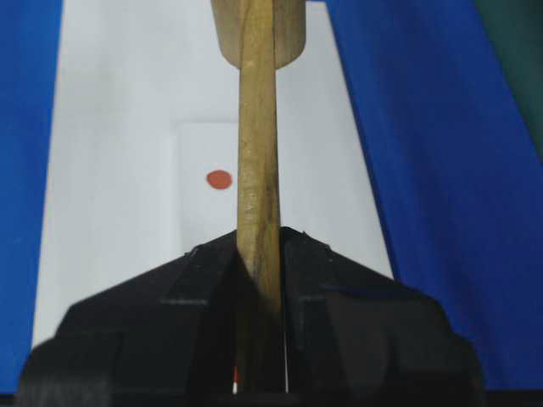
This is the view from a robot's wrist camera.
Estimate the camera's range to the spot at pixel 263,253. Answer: The distance between the lens and the spot at pixel 263,253 is 12.4 centimeters.
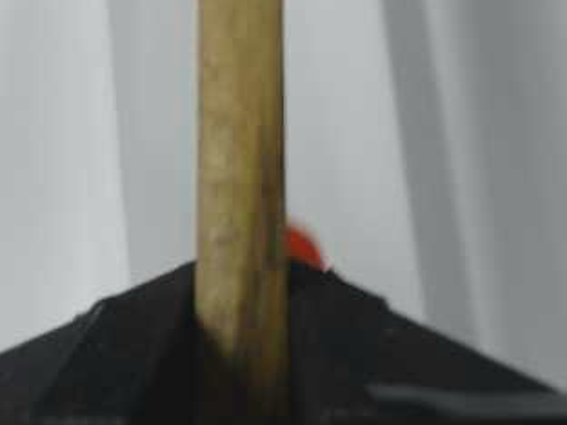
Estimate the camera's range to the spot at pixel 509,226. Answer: The distance between the lens and the spot at pixel 509,226 is 25.0 centimeters.
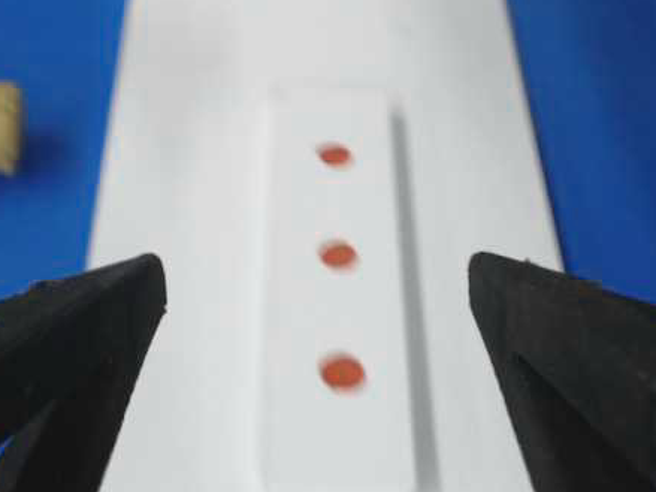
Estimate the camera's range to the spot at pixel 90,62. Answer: The distance between the lens and the spot at pixel 90,62 is 51.0 centimeters.
